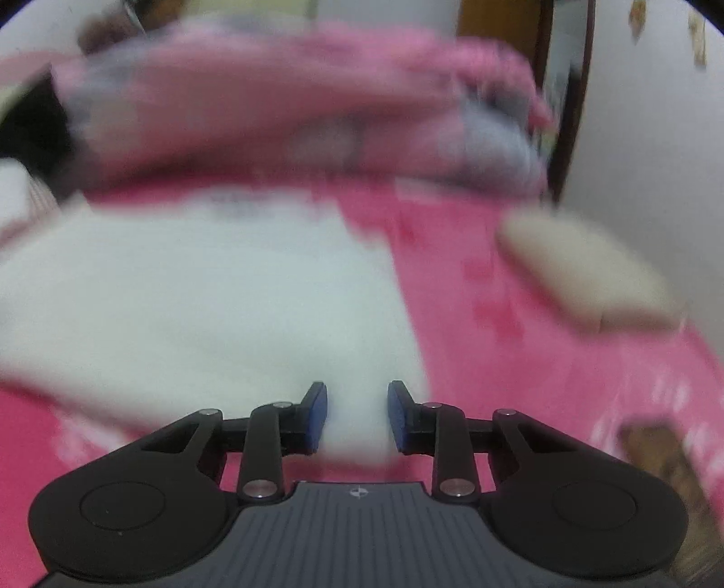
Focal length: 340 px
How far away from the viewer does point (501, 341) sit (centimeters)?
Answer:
around 26.1 centimeters
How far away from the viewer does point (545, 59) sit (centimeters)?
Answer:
around 169.4 centimeters
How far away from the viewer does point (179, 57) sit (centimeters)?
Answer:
around 35.3 centimeters
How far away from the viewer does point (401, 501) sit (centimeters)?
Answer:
around 5.6 centimeters
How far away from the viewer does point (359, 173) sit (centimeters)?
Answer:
around 60.4 centimeters
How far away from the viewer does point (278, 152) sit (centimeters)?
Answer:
around 56.2 centimeters
